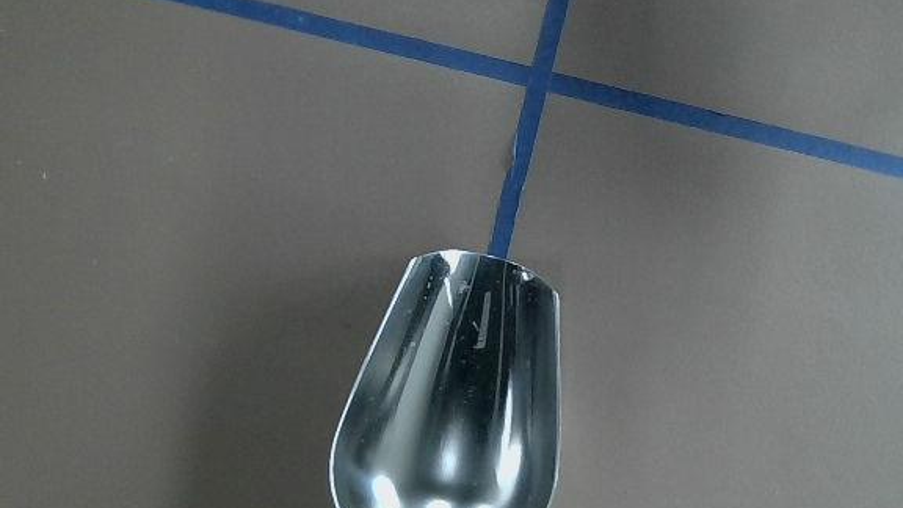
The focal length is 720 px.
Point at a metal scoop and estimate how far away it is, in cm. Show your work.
Location: (444, 453)
Opposite edges: (331, 485), (554, 485)
Span in pixels = 554 - 331 = 223 px
Actual span ≈ 9.7 cm
Distance = focal length * actual span / span in pixels = 720 * 9.7 / 223 = 31.3 cm
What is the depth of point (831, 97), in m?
0.356
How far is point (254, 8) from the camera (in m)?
0.348
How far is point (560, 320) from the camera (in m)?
0.352
